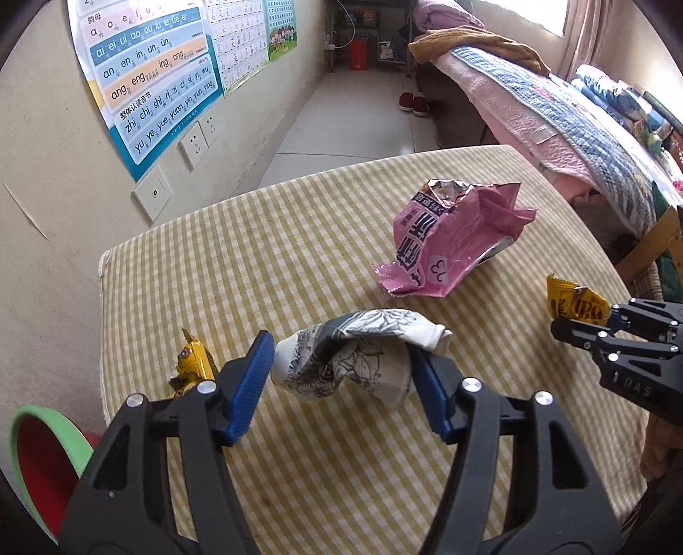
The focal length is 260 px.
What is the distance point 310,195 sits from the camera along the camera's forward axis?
0.234 m

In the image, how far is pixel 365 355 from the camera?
0.105 metres

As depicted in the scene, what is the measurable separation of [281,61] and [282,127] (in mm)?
326

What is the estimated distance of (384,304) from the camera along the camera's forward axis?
178 mm

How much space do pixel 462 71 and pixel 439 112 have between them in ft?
1.195

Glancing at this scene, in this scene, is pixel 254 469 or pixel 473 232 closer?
pixel 254 469

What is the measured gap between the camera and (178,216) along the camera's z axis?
51.7 centimetres

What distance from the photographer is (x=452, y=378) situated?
3.01 inches

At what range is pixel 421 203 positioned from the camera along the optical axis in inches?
7.02

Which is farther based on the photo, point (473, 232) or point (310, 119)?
point (310, 119)

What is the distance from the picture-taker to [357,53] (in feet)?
5.180

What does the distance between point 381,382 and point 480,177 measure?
0.845 ft

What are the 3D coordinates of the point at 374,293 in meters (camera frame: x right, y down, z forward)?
(0.024, 0.018, 0.182)

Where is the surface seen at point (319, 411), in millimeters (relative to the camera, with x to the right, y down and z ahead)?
(-12, 87, 141)

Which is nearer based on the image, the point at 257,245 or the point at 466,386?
the point at 466,386

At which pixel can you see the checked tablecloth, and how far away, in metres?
(278, 256), 0.199 metres

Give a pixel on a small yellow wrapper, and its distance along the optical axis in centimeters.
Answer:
[194, 367], 12.0 centimeters

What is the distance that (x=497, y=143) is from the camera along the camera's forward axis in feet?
1.643

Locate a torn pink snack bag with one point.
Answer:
[448,248]

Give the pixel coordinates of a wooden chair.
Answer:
(653, 252)

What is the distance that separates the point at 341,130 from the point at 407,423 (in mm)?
1250
